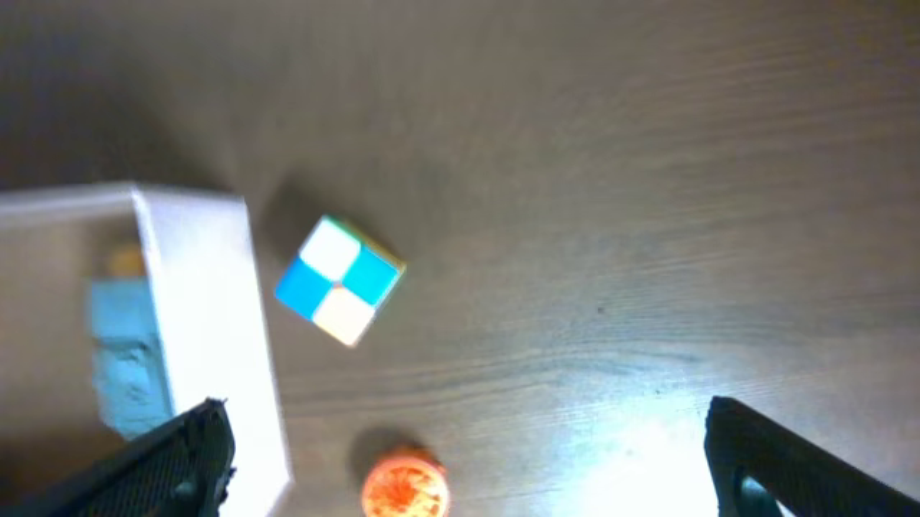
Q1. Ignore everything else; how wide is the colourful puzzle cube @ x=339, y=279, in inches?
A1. 2.0 in.

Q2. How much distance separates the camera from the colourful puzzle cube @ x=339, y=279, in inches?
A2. 9.9 in.

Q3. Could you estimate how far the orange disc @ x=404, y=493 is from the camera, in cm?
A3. 28.5 cm.

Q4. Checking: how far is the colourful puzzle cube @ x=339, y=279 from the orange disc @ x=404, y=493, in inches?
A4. 5.6 in.

